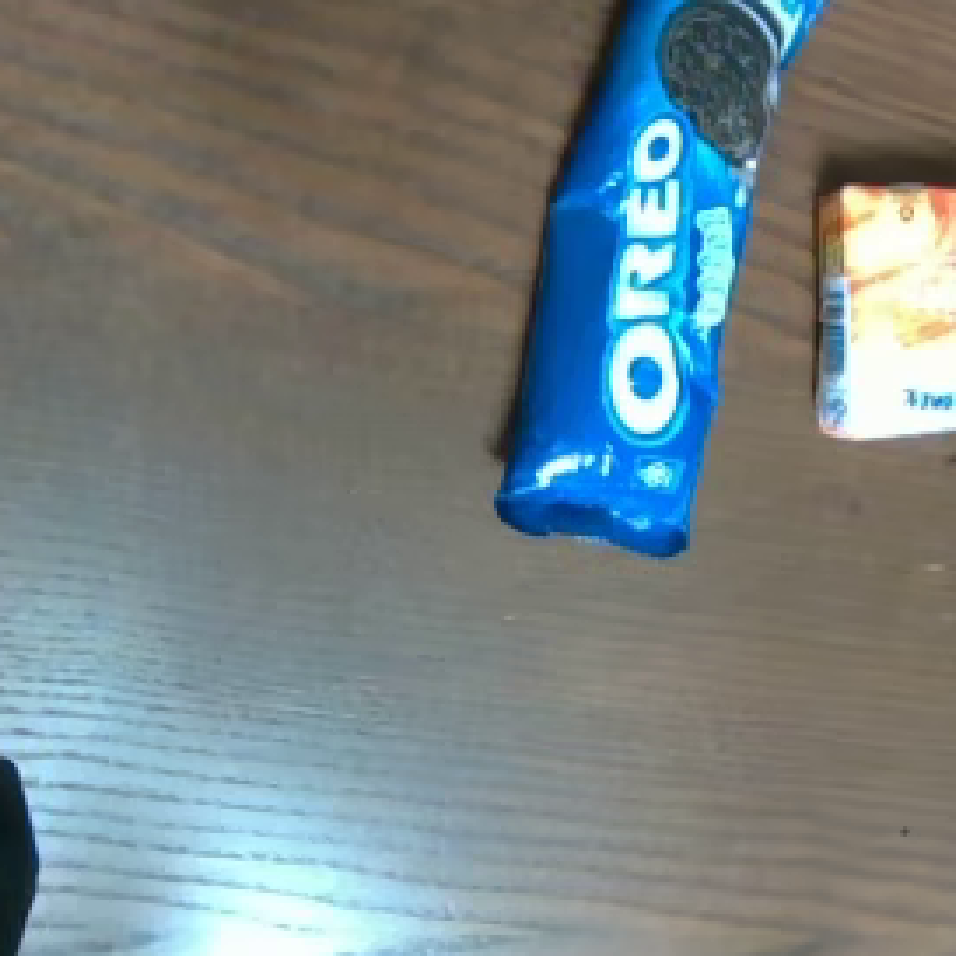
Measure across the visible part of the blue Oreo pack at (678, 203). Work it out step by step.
Physical size ≈ 5.3 cm
Edges: (565, 170), (746, 223)
Apparent size = √((746 − 565)² + (223 − 170)²) = 189 px
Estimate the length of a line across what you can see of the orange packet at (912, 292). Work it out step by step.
Physical size ≈ 7.2 cm
Edges: (912, 187), (912, 432)
Apparent size = 432 − 187 = 245 px
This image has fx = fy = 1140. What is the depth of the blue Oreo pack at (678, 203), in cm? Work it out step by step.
Distance = focal length × physical size ÷ apparent size = 1140 × 5.3 ÷ 189 = 32.0 cm
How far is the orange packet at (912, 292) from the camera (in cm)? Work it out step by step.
Distance = focal length × physical size ÷ apparent size = 1140 × 7.2 ÷ 245 = 33.5 cm
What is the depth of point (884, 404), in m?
0.336
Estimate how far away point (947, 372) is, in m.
0.336
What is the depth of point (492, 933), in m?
0.345
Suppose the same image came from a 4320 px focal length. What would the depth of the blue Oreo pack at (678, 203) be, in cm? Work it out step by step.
Distance = focal length × physical size ÷ apparent size = 4320 × 5.3 ÷ 189 = 121.1 cm
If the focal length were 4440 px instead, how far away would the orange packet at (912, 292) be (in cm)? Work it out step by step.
Distance = focal length × physical size ÷ apparent size = 4440 × 7.2 ÷ 245 = 130.5 cm
